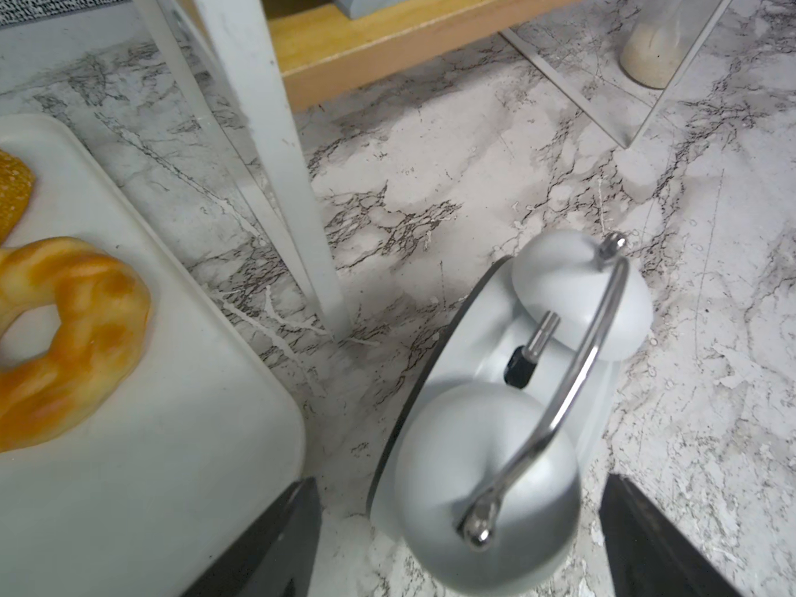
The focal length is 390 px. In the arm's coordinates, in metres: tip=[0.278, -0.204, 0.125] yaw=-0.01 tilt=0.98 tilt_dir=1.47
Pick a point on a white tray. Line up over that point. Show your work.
White tray: at (77, 526)
Spot straight below the gripper: (455, 497)
Gap right in the picture ≈ -0.151 m
Gap up in the picture ≈ -0.009 m
Picture right, in the arm's axes = (cos(yaw), sin(yaw)) = (cos(-0.01), sin(-0.01)) = (1.000, -0.010)
Picture up, in the arm's axes = (-sin(yaw), cos(yaw)) = (0.010, 1.000)
Move = gap right × picture right + gap up × picture up = -0.151 × (1.000, -0.010) + (-0.009) × (0.010, 1.000) = (-0.151, -0.007) m
New position = tip + move = (0.278, -0.204) + (-0.151, -0.007) = (0.127, -0.211) m
Distance to move = √((-0.151)² + (-0.007)²) = 0.151 m
Lined up before the move (within 0.02 m)? 0.151 ≥ 0.02, so no
